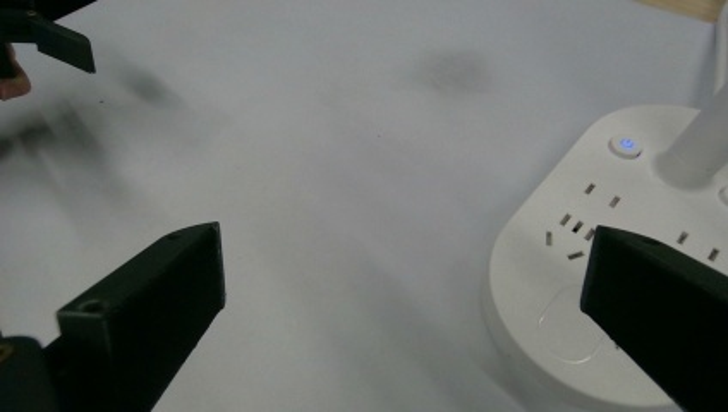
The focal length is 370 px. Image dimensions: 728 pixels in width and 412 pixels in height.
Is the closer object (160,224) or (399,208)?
(399,208)

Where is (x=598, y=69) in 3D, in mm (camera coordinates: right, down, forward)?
(174, -101, 275)

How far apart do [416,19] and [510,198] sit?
20.2 cm

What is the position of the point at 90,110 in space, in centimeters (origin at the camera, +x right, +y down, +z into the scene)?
(-25.0, -8.7, 33.9)

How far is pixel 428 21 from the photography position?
0.334 m

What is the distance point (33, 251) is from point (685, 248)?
392mm

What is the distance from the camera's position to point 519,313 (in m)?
0.165

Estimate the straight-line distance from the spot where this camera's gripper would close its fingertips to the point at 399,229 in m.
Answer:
0.119

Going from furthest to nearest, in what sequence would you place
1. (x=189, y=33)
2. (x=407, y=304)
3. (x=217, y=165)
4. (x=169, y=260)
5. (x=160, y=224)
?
(x=189, y=33) → (x=217, y=165) → (x=160, y=224) → (x=407, y=304) → (x=169, y=260)

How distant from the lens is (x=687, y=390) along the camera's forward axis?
67mm

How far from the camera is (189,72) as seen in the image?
13.68 inches

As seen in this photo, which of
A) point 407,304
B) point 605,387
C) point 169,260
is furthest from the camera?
point 407,304

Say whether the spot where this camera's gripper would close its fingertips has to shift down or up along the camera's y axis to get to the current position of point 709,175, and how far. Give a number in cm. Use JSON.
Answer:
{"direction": "up", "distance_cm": 2.1}

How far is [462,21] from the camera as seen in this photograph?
1.072ft

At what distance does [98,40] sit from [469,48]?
39.2cm

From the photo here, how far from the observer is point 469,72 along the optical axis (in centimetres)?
29.2

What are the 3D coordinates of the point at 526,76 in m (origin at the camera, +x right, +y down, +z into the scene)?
(0.123, -0.098, 0.281)

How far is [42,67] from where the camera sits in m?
0.391

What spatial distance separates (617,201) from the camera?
0.186m

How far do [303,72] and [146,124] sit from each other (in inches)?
5.53

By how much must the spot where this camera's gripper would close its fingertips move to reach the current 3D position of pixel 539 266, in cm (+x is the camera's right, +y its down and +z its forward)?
(7.4, 2.2, 6.2)

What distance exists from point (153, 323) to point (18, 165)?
36.0cm

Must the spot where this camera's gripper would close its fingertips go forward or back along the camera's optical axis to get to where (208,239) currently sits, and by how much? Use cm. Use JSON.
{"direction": "back", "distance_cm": 2.9}

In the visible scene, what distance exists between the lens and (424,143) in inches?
10.30

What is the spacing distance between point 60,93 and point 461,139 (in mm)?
381

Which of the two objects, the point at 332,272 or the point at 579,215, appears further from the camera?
the point at 332,272

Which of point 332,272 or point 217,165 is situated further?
point 217,165
